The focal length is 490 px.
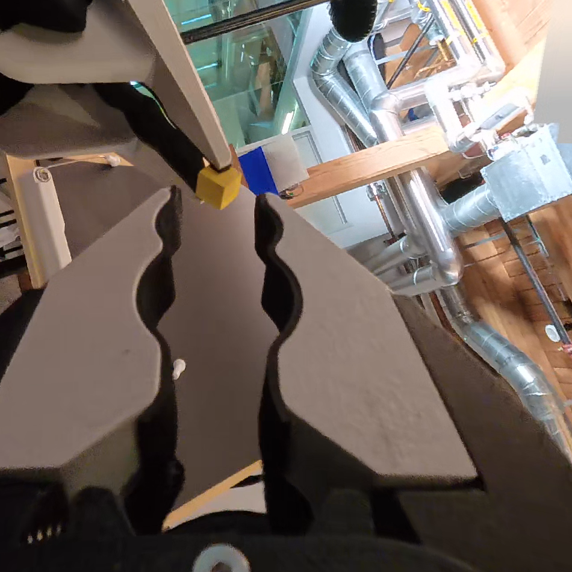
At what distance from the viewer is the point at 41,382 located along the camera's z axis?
0.072m

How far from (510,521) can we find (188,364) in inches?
14.16

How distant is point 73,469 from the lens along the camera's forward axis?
0.205 feet

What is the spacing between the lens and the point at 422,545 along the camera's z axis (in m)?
0.062

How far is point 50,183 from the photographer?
0.338m

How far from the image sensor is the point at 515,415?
0.079 metres

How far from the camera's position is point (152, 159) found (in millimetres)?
170

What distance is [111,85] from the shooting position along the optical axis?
174 millimetres

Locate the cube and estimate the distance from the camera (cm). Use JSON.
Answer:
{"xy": [218, 183], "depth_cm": 15.1}

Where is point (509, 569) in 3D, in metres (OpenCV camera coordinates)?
(0.024, 0.031, 0.061)

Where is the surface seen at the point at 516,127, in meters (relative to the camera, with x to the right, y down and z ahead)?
(1.200, -0.882, 2.760)

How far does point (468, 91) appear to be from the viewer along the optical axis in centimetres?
292.0
